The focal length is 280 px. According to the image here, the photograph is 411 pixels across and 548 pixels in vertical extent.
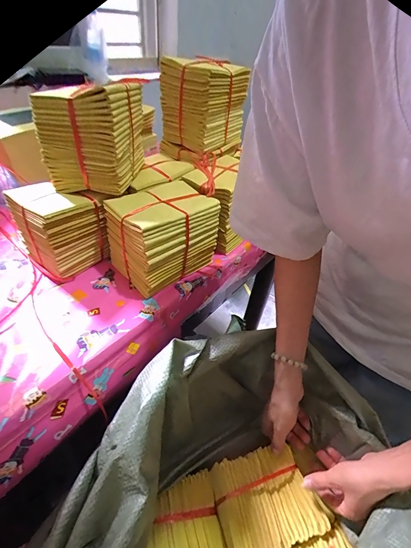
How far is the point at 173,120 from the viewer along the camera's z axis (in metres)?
0.598

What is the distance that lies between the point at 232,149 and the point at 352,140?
466mm

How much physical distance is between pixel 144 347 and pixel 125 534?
9.40 inches

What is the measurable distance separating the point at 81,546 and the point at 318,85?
492 mm

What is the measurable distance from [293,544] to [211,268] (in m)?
0.438

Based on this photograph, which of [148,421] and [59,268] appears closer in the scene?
[148,421]

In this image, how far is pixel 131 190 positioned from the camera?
1.653 feet

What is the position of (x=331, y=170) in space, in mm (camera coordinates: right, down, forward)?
(121, -99, 269)

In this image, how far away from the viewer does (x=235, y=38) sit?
4.374ft

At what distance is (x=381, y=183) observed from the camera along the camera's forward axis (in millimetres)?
233

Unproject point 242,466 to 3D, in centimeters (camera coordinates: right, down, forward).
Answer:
(5.8, 30.3, 44.1)

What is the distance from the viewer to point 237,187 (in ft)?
1.239

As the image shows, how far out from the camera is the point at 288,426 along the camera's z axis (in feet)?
1.404

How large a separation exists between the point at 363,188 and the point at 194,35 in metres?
1.414

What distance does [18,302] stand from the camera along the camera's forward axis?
0.468 metres

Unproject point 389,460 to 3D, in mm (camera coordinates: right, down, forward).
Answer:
(227, 231, 345)

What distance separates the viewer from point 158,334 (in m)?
0.494

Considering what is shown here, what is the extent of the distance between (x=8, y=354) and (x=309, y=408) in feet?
1.587

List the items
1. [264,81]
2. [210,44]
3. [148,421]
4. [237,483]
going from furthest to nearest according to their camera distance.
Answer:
[210,44]
[237,483]
[148,421]
[264,81]

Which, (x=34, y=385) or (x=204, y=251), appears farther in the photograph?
(x=204, y=251)

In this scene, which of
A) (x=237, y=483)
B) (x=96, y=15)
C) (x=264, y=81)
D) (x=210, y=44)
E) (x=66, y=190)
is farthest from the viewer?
(x=210, y=44)

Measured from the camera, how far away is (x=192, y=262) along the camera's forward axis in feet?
1.708
